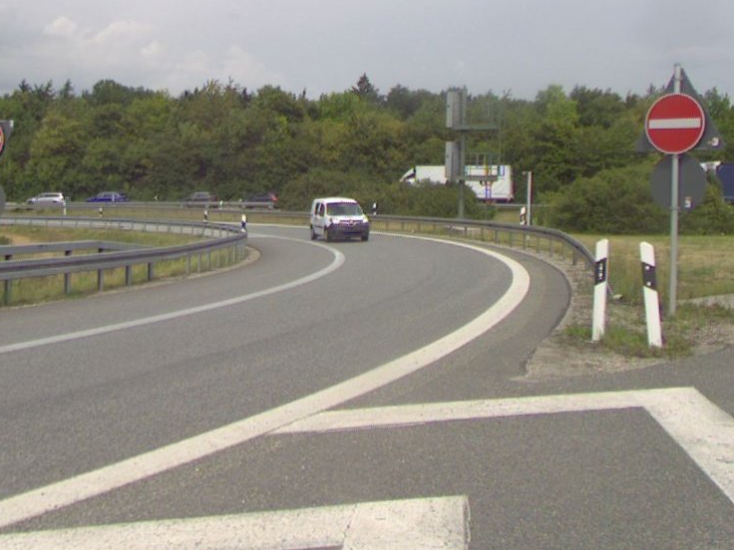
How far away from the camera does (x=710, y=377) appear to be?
8803 mm

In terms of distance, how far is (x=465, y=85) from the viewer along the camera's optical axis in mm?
47391

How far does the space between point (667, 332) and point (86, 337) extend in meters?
6.23

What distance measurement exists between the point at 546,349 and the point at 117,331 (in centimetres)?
482

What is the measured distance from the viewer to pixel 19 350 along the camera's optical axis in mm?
9925

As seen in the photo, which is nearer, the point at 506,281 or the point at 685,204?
the point at 506,281

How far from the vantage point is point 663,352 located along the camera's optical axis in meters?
10.4

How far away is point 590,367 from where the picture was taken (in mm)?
9397

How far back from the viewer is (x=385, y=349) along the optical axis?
9981 mm

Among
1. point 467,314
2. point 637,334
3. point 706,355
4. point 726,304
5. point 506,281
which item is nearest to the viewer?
point 706,355

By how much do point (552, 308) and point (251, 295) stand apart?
497cm

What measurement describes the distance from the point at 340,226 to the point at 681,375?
106 ft

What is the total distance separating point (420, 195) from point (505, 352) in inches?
2333

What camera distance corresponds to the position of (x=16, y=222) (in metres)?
69.3

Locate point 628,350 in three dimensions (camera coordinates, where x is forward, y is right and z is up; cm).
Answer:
(1047, 248, -68)

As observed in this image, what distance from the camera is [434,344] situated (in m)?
10.4

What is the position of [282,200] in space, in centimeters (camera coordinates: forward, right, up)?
(7422, -640, 534)

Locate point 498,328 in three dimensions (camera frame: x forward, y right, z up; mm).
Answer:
(11867, 1427, -560)

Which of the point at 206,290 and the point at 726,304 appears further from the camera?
the point at 206,290

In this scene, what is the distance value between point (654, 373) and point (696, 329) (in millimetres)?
3491

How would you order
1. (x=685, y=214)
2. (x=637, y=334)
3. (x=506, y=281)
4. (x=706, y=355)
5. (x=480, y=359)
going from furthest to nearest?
(x=685, y=214) > (x=506, y=281) > (x=637, y=334) > (x=706, y=355) > (x=480, y=359)

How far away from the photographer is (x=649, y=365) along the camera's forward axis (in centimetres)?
939

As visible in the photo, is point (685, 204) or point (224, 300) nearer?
point (224, 300)
